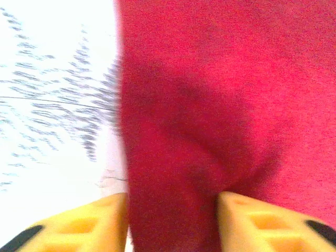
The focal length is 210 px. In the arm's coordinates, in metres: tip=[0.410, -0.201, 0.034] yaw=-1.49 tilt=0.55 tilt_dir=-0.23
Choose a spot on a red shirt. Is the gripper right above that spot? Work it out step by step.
Red shirt: at (225, 105)
Where the gripper would land: (173, 201)
Gap right in the image ≈ 0.028 m
Gap up in the image ≈ 0.045 m
Image right, in the arm's axes = (cos(yaw), sin(yaw)) = (cos(-1.49), sin(-1.49)) = (0.081, -0.997)
Image up, in the arm's axes = (-sin(yaw), cos(yaw)) = (0.997, 0.081)
Move = gap right × image right + gap up × image up = 0.028 × (0.081, -0.997) + 0.045 × (0.997, 0.081) = (0.047, -0.024) m
Target = tip + move = (0.410, -0.201) + (0.047, -0.024) = (0.457, -0.225) m
Length of the move = √(0.047² + (-0.024)²) = 0.053 m
Lined up (within 0.02 m)? 0.053 ≥ 0.02, so no
